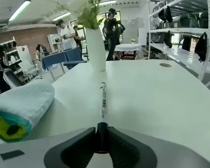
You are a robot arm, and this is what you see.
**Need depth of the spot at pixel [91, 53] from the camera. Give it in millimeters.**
331 mm.

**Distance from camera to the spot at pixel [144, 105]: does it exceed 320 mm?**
Nope.

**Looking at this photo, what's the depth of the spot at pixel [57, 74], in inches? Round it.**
108 in.

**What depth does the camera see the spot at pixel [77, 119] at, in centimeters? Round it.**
16 cm.

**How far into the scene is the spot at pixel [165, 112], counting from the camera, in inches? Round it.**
6 in.

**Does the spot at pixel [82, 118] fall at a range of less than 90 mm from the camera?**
Nope.

